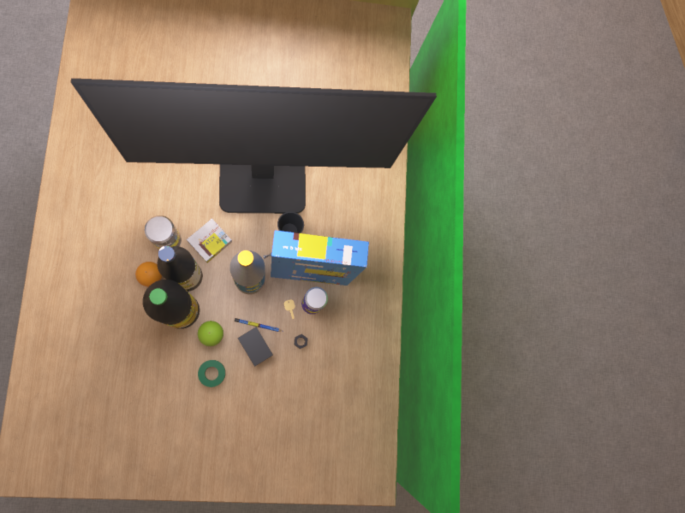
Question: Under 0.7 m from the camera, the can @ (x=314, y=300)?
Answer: nope

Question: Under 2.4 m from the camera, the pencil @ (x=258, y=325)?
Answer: yep

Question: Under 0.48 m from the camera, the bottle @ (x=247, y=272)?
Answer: nope

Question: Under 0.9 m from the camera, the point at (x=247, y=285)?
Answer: nope

